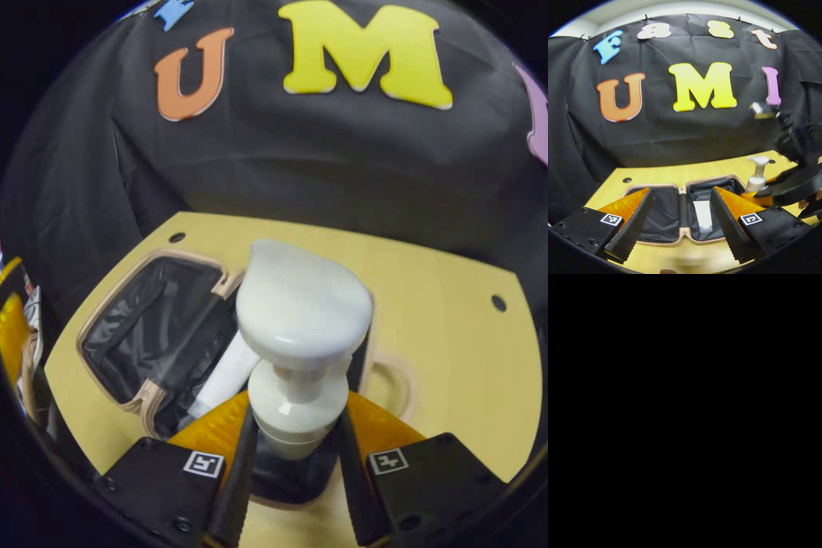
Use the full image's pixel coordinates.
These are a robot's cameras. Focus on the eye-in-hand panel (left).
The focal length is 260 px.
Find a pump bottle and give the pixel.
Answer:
(298, 344)

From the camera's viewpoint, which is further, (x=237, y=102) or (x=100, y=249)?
(x=100, y=249)

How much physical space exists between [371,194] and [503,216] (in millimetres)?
327

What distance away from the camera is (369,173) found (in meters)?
0.471

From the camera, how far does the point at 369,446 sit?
0.245 feet

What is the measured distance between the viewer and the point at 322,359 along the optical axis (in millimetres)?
66

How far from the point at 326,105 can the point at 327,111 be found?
0.017 m

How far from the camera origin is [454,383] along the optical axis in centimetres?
26.1

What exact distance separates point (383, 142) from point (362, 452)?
543mm

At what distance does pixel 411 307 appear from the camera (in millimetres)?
386

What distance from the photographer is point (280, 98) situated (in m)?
0.412

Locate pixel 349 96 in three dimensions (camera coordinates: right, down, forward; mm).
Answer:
(138, -403, 363)

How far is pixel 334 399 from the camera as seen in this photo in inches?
3.92

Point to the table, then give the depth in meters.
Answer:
[446, 335], 0.326 meters

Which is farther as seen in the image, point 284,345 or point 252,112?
point 252,112

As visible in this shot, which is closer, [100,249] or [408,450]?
[408,450]

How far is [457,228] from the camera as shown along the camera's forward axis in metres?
0.454

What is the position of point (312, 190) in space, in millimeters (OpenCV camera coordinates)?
(88, -224, 558)

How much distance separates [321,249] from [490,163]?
43.8 centimetres
